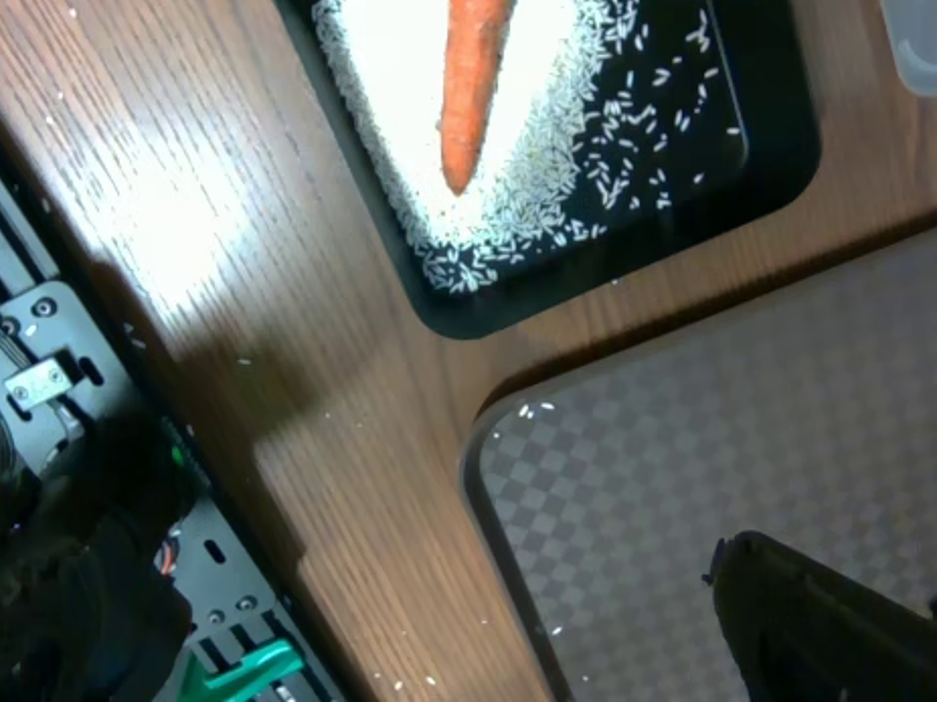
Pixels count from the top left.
In the direction the gripper is pointing, how far off is the carrot?
1) 0.427 meters
2) 0.226 meters
Answer: 2
What is the lateral distance, with direction, from the gripper tips to the carrot?
1) right by 0.027 meters
2) left by 0.027 meters
Answer: 1
in gripper frame, up/down to the carrot?
1) down by 0.055 meters
2) up by 0.055 meters
Answer: 2
